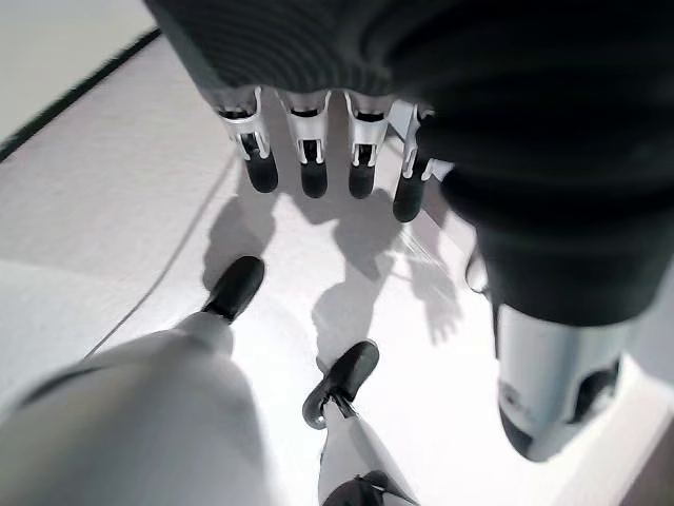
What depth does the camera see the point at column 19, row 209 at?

50.1 cm, roughly.

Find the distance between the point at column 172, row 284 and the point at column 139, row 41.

My estimate is 41.7 cm.

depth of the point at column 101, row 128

Maybe 54.0 cm.

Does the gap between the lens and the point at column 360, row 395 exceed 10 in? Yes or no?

yes

